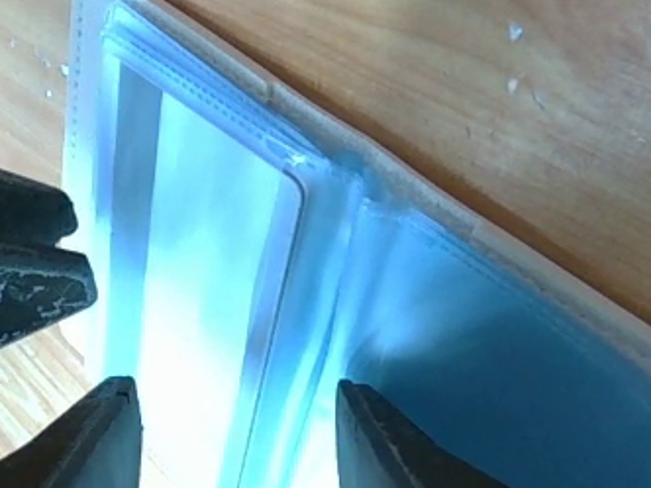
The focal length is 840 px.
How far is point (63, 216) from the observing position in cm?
16.9

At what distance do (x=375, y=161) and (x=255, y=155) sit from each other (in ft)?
0.077

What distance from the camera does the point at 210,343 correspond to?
173mm

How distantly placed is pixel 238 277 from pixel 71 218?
0.040 m

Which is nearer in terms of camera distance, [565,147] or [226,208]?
[565,147]

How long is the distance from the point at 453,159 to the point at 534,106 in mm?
15

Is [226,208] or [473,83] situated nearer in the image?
[473,83]

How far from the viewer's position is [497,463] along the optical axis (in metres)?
0.132

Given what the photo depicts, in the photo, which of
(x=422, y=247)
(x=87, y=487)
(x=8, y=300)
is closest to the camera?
(x=87, y=487)

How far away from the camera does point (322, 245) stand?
14.3cm

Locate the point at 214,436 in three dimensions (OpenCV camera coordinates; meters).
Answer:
(-0.025, 0.043, 0.185)

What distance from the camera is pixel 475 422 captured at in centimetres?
13.3

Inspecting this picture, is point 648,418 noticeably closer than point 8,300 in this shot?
Yes

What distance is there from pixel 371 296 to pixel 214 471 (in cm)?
7.5

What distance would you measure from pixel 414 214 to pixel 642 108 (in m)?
0.037

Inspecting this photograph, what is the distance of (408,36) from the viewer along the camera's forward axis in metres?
0.124

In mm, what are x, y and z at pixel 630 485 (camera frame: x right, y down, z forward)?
(42, 33, 118)

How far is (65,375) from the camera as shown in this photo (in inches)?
9.73

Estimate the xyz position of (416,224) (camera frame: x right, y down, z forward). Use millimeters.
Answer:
(13, -3, 129)

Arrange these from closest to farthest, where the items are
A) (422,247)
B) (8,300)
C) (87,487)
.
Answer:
(87,487)
(422,247)
(8,300)

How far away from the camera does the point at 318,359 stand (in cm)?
15.4

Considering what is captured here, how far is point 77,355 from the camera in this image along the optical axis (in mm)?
237

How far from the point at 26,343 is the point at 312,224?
0.156 meters
